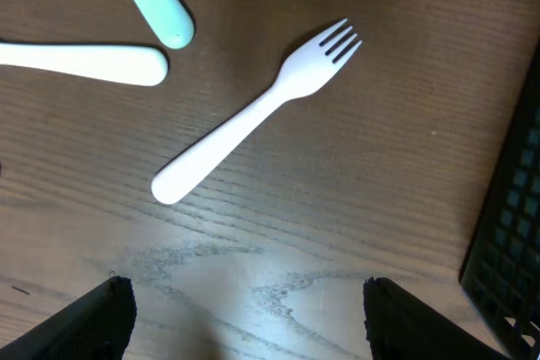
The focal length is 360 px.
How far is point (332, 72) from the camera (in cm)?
20.7
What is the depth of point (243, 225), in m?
0.240
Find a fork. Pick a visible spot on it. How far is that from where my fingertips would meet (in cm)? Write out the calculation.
Where the fingertips would meet: at (242, 297), depth ≈ 9.5 cm
Fork: at (316, 60), depth ≈ 20.6 cm
Forward = object depth − fingertip depth = 20.6 − 9.5 = 11.1 cm
Right of the fingertips ≈ 4.2 cm
Down from the fingertips ≈ -9.8 cm
Total distance = √(forward² + right² + down²) = √(11.1² + 4.2² + (-9.8)²) = 15.4 cm
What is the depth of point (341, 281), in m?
0.248
